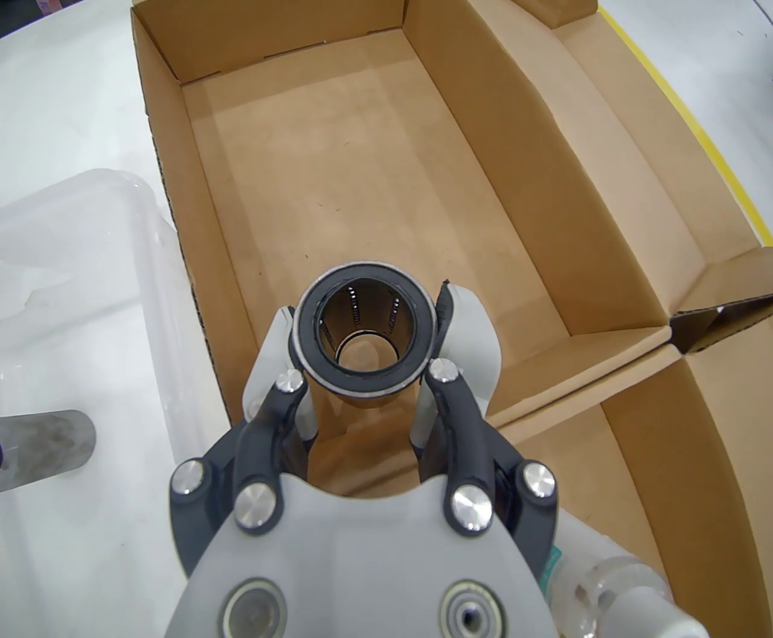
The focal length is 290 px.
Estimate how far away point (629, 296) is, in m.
0.147
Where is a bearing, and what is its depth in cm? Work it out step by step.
Pixel: (305, 341)
Opposite edges: (293, 324), (435, 338)
Span in pixels = √((435 − 293)² + (338 − 324)²) = 143 px
Real span ≈ 5.2 cm
Depth = focal length × real span / span in pixels = 290 × 5.2 / 143 = 10.5 cm
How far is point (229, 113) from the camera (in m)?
0.224
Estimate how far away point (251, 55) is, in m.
0.228
